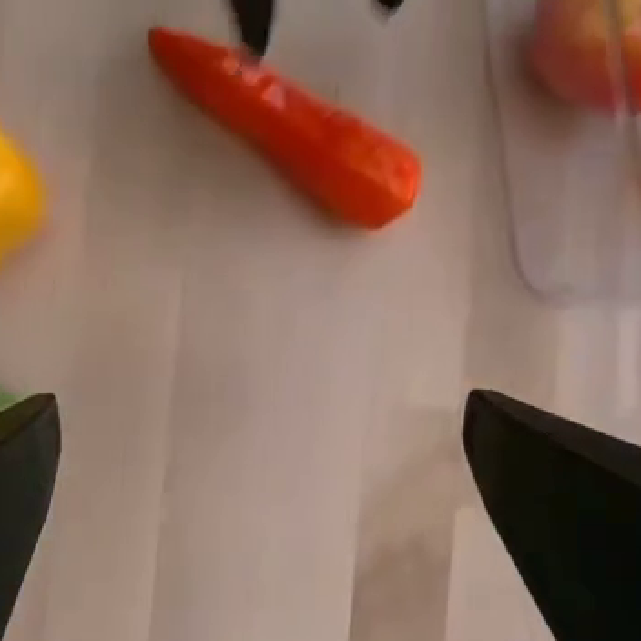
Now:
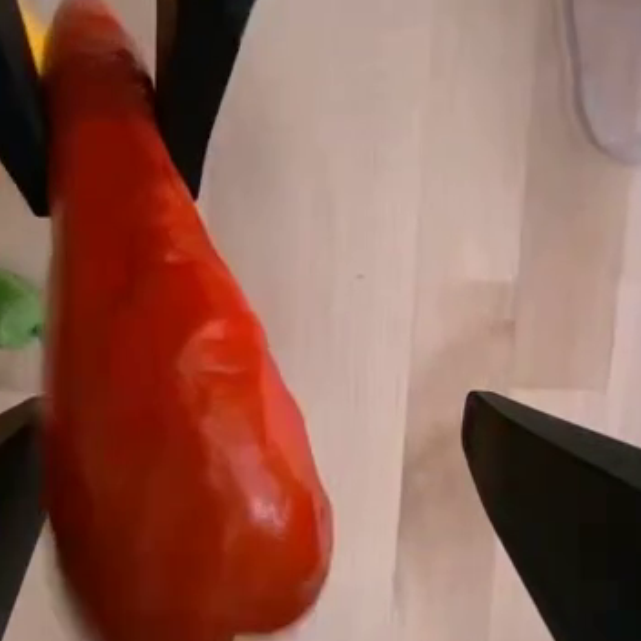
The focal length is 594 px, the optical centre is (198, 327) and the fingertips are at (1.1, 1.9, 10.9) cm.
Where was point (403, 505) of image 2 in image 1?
[354, 617]
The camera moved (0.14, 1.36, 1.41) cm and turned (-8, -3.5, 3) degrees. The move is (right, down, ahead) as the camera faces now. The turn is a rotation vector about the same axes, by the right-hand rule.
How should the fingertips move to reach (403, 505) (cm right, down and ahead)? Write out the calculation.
Match in image 1: (354, 617)
Lens distortion: small, but the shift is too small to rely on once the turn is undone
Depth ≈ 27.1 cm
Right of the camera = (x − centre x) × depth ÷ focal length = (403 − 198) × 27.1 ÷ 594 = 9.4 cm
Down from the camera = (y − centre y) × depth ÷ focal length = (505 − 327) × 27.1 ÷ 594 = 8.1 cm
From the fingertips = (right, down, depth) − fingertips = (9.4, 8.1, 27.1) − (1.1, 1.9, 10.9) = (8.3, 6.2, 16.2) cm
Would the fingertips close on that exact spot? no
